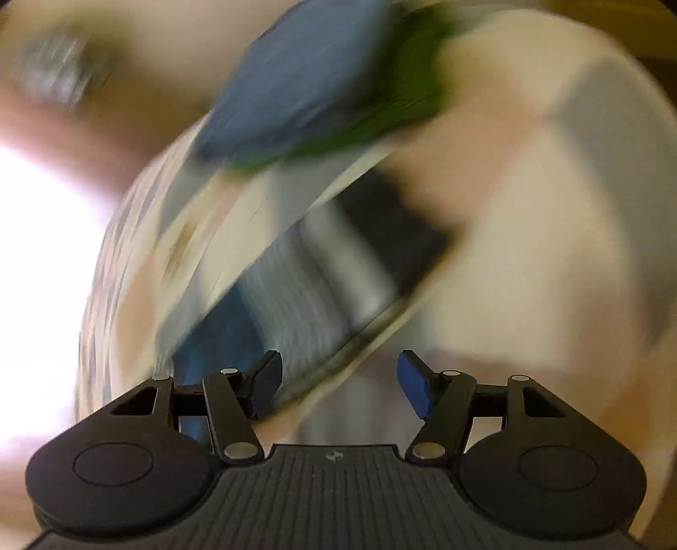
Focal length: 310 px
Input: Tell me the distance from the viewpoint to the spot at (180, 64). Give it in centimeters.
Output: 123 cm
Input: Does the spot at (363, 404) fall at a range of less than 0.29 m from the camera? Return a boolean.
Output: True
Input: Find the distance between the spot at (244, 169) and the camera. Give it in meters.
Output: 0.32 m
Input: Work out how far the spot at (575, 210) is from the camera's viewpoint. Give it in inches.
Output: 5 in
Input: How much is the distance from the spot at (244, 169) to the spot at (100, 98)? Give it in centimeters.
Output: 178 cm
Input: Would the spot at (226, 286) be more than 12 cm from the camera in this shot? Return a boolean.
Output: True
